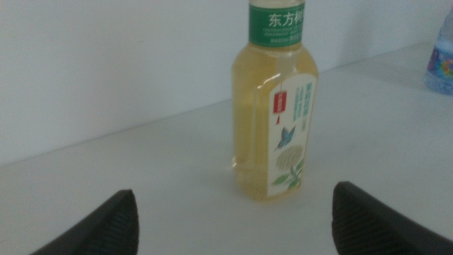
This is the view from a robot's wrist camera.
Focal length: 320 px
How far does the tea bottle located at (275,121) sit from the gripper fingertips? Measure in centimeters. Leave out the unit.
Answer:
13.3
